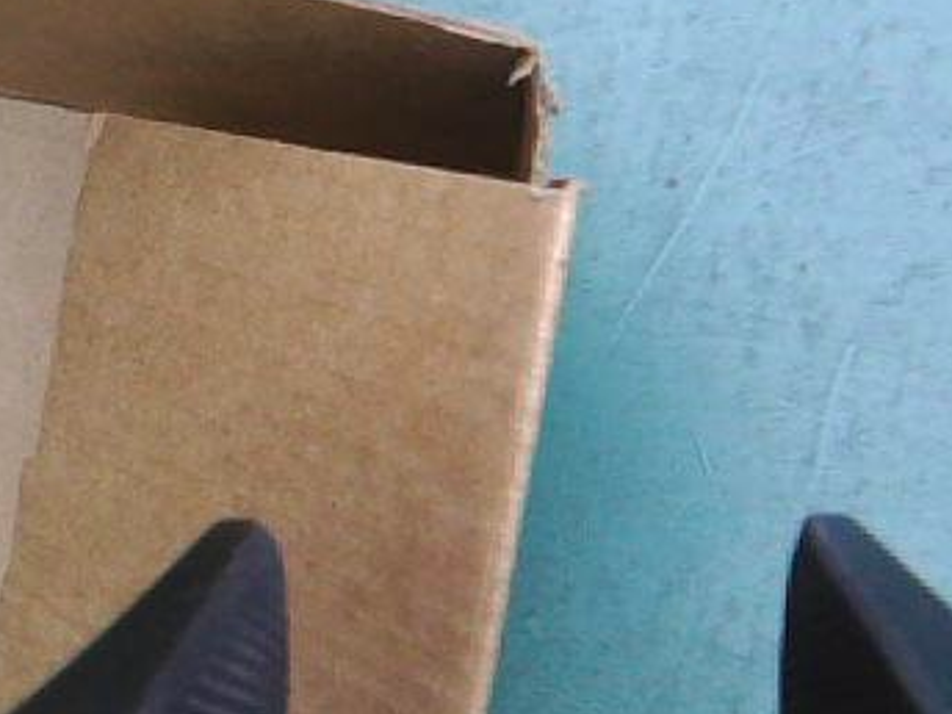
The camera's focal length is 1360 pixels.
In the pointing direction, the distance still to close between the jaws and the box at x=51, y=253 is 0.158 meters.
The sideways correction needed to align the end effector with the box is 0.094 meters to the left.
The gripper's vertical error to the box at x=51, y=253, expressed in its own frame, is 0.025 meters down.
